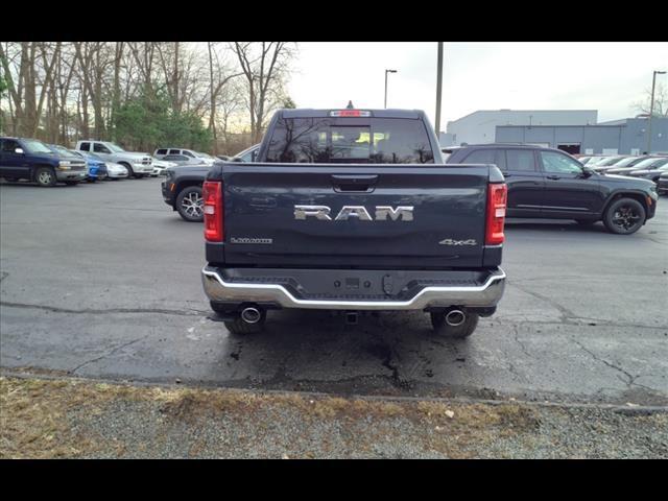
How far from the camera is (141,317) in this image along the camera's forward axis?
190 inches

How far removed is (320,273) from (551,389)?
6.40 feet

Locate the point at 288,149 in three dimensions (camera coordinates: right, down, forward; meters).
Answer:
(-0.45, -1.00, 4.55)

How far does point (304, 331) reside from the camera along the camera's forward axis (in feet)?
14.8

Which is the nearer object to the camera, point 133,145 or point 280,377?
point 280,377

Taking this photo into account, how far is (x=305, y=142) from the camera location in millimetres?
4555

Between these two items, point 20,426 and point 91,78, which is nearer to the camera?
point 20,426

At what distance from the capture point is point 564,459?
103 inches

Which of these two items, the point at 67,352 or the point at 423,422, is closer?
the point at 423,422

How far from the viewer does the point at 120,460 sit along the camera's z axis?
2564mm

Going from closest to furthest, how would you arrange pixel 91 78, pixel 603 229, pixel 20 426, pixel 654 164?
pixel 20 426 → pixel 603 229 → pixel 654 164 → pixel 91 78

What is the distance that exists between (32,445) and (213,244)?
160cm

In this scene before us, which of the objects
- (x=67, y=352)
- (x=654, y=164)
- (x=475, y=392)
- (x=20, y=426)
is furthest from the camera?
(x=654, y=164)

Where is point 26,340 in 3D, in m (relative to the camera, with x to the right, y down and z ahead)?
(-2.84, 0.83, 4.23)

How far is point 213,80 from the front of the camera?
48719 millimetres

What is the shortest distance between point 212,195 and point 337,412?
1721 millimetres

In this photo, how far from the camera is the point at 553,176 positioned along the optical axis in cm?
1018

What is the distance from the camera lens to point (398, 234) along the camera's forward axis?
10.5 ft

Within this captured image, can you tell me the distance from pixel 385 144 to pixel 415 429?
275 centimetres

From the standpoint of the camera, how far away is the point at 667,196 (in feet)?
67.9

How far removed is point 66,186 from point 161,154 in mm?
16801

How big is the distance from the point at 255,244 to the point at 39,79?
38.1m

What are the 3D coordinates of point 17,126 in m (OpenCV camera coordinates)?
(-21.08, -8.23, 30.47)
